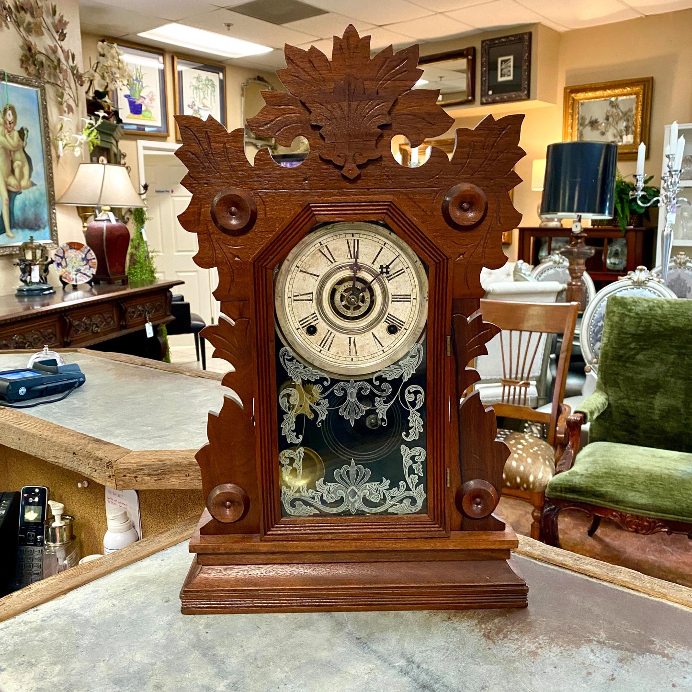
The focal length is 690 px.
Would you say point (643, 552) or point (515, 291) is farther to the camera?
point (515, 291)

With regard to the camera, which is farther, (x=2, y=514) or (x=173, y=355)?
(x=173, y=355)

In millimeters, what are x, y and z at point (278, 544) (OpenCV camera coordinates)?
(-84, 248, 861)

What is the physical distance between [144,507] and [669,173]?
10.7 ft

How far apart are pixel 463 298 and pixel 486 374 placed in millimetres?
2590

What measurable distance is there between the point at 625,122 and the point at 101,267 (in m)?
4.93

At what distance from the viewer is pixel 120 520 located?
4.11ft

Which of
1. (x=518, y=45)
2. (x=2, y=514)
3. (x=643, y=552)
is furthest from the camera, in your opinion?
(x=518, y=45)

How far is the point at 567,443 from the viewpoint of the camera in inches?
96.8

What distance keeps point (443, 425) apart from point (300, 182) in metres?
0.34

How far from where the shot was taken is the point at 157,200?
693 cm

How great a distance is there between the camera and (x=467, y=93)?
6.67 meters

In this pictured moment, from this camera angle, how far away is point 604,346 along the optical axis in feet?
8.62

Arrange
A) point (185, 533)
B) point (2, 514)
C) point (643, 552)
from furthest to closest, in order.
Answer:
point (643, 552)
point (2, 514)
point (185, 533)

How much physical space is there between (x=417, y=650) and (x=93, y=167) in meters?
4.20

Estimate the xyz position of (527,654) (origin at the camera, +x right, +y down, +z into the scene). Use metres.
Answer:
(0.20, 0.34, 0.76)

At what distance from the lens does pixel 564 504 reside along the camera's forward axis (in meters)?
2.21

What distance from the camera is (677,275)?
390cm

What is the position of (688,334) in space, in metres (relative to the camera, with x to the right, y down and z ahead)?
(1.23, -0.04, 2.47)

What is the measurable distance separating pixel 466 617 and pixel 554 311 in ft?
6.71

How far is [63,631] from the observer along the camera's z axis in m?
0.80

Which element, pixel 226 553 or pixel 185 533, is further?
pixel 185 533

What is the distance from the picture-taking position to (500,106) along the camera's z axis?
21.7 ft
